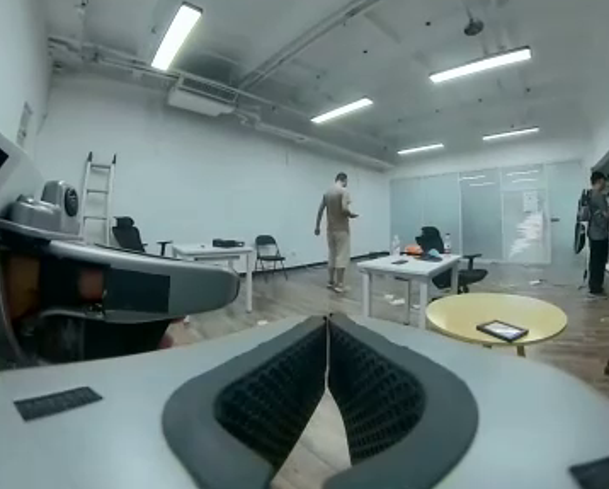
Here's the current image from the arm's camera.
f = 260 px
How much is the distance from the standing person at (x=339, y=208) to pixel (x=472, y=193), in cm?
413.5 cm
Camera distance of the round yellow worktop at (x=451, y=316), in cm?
102.5 cm
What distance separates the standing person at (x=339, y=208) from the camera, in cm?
379.6 cm
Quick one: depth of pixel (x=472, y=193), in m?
5.577 m
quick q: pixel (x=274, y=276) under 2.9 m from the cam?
No
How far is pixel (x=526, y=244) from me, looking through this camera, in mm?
4706 mm
